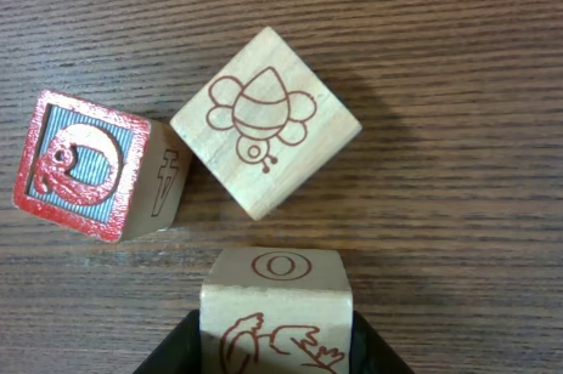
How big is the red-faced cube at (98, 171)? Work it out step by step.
Physical size: about 4.0 cm
Opposite edges: (23, 149), (181, 195)
Size in pixels = sqrt((181 - 23)^2 + (195 - 149)^2) = 165 px
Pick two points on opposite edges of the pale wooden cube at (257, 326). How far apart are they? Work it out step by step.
Physical size: about 3.0 cm
Opposite edges: (201, 326), (350, 326)
Size in pixels = 350 - 201 = 149 px
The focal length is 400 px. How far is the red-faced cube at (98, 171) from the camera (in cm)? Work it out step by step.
Distance from the camera = focal length * physical size / size in pixels = 400 * 4.0 / 165 = 9.7 cm
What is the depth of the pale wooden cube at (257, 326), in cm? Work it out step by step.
Distance from the camera = focal length * physical size / size in pixels = 400 * 3.0 / 149 = 8.1 cm
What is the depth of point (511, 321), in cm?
10.6
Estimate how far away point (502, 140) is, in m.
0.10
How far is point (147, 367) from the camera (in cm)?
6.5
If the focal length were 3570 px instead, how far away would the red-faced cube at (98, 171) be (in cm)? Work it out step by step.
Distance from the camera = focal length * physical size / size in pixels = 3570 * 4.0 / 165 = 86.5 cm
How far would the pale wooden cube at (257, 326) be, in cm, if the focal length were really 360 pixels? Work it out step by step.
Distance from the camera = focal length * physical size / size in pixels = 360 * 3.0 / 149 = 7.2 cm
